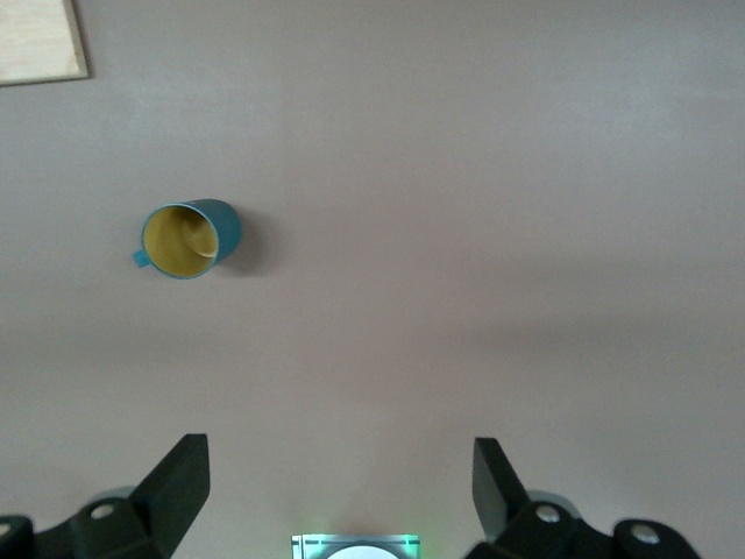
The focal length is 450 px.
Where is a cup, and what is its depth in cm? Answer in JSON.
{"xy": [187, 235], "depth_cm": 56.2}
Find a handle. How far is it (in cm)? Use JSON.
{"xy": [141, 259], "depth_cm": 49.4}
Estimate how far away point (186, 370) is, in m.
0.613
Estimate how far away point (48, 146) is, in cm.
53.7
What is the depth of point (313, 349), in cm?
60.5
